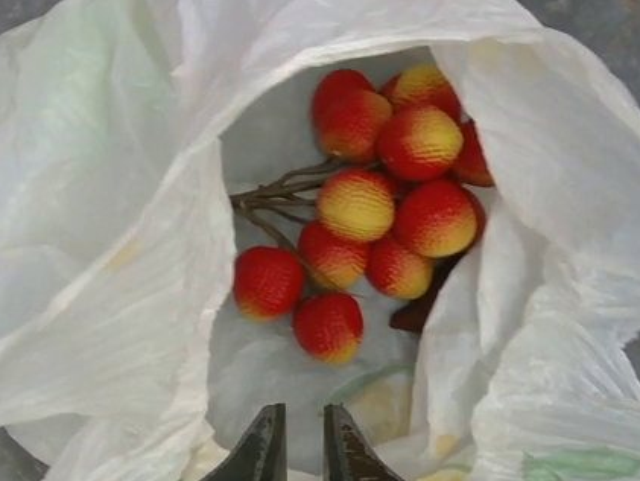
**Edge to edge, how wide is the red-yellow fruit at [421, 139]?
A) 1.4 inches B) 2.1 inches C) 3.1 inches**
A)

**Camera distance of the plastic bag?
A) 6.0 inches B) 10.6 inches**
B)

